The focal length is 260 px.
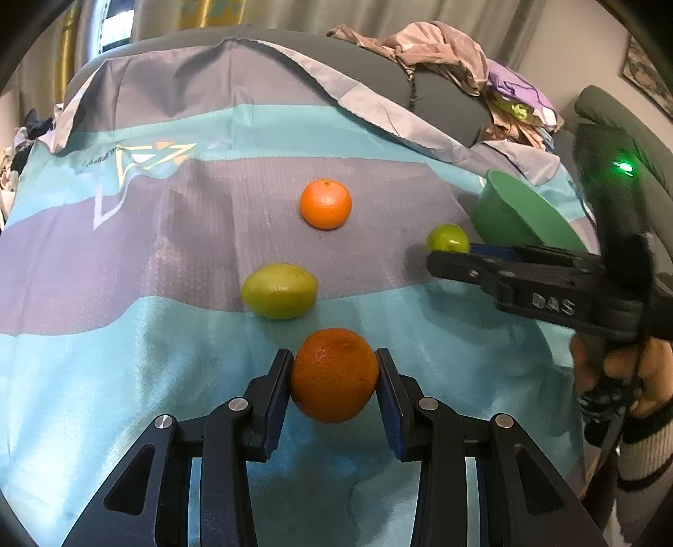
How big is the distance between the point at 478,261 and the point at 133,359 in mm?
195

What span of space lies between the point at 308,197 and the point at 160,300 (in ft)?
0.457

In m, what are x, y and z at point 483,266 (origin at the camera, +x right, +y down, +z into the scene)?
(0.084, -0.013, 0.130)

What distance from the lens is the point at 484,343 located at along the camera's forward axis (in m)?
0.182

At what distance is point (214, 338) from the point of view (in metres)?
0.140

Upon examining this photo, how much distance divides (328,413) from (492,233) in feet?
0.773

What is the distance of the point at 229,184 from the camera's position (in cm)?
21.6

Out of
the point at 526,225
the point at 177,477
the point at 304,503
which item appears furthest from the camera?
the point at 526,225

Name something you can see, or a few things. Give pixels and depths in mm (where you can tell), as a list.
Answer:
- cloth (125, 295): 129 mm
- window (113, 25)
- green lamp (622, 168)
- striped sheet (125, 378): 92 mm

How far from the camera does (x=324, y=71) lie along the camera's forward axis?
0.343 meters

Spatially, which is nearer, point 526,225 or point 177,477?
point 177,477

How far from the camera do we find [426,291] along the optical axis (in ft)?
0.689

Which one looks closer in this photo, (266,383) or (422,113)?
(266,383)

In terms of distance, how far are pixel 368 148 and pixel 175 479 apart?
1.422 ft

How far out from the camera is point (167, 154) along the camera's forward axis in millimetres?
249

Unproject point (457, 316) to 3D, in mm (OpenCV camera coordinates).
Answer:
(101, 23, 198)

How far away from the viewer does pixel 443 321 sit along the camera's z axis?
19.4 centimetres

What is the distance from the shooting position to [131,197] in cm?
18.1
